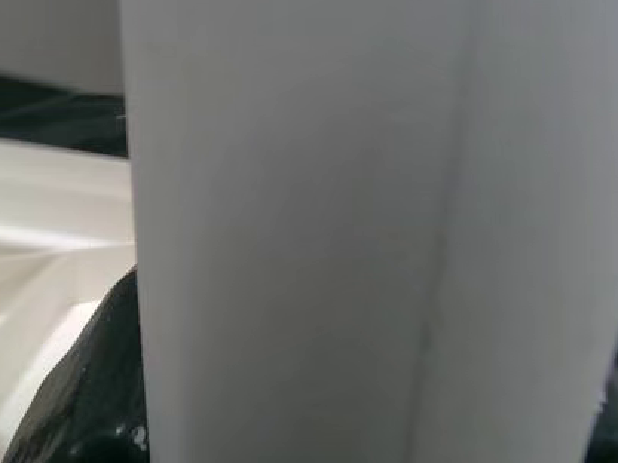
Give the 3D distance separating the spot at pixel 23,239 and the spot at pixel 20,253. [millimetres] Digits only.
8

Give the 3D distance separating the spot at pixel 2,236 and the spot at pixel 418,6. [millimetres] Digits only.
266

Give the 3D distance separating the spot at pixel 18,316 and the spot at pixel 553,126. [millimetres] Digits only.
221

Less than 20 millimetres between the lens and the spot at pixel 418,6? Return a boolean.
false

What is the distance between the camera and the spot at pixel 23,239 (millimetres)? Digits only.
264

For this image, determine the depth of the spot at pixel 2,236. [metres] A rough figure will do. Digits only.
0.26

